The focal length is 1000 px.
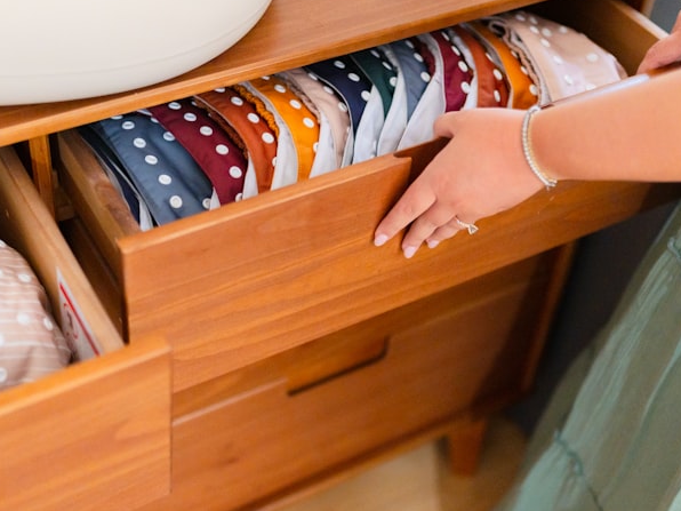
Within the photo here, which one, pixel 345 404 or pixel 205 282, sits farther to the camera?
pixel 345 404

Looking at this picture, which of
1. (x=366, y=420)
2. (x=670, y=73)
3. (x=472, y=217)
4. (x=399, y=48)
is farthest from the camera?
(x=366, y=420)

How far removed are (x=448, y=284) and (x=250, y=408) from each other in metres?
0.27

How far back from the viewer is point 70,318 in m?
0.81

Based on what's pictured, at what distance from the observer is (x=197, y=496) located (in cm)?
112

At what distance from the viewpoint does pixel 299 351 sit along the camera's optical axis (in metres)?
1.08

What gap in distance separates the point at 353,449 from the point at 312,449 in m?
0.07

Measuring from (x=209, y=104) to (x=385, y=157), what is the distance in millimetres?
208

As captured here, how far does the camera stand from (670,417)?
1038 mm

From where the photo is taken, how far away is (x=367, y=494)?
56.2 inches

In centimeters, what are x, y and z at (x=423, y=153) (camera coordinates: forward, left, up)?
(82, -7, 8)

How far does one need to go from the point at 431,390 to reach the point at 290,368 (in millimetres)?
251

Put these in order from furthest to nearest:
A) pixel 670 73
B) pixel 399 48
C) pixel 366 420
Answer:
1. pixel 366 420
2. pixel 399 48
3. pixel 670 73

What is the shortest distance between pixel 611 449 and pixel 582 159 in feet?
1.66

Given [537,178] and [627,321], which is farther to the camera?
[627,321]

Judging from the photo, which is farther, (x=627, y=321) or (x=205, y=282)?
(x=627, y=321)

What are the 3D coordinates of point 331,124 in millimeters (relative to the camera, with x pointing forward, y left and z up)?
(944, 8, 124)

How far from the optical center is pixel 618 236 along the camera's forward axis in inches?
50.7

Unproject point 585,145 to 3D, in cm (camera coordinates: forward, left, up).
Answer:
(72, -18, 8)

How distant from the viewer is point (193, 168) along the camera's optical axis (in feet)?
2.92

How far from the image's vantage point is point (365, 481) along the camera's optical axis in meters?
1.44

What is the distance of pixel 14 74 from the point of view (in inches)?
29.7

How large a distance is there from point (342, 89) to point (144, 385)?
0.38 meters
